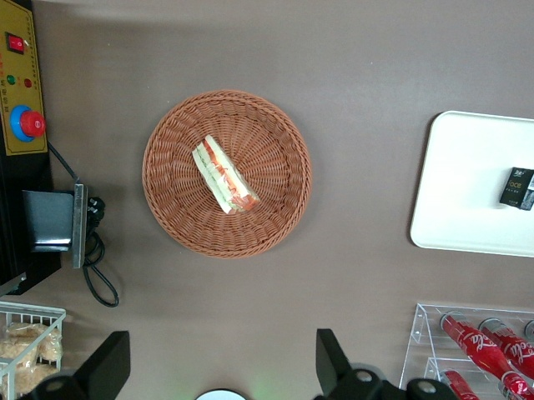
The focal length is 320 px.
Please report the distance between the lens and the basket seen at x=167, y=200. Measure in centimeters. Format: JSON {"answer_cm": 59.0}
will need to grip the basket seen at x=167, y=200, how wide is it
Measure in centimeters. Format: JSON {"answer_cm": 29.4}
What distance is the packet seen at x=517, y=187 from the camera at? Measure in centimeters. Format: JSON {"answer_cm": 60.0}
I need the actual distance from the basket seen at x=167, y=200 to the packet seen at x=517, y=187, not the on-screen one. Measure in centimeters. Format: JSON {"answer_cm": 65.1}
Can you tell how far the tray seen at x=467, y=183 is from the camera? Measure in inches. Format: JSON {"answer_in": 24.5}
